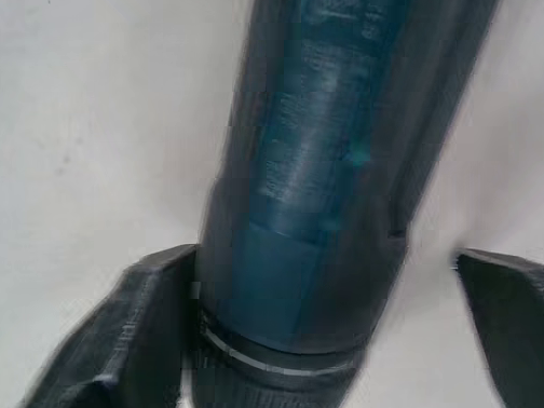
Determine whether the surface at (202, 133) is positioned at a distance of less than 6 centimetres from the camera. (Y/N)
N
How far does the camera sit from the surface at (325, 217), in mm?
Estimated at 65 millimetres.
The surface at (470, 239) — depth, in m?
Looks like 0.091 metres.
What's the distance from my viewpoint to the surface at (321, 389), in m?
Its depth is about 0.081 metres.
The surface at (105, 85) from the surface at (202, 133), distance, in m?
Approximately 0.022 metres.
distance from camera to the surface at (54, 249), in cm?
Around 11.0 centimetres.
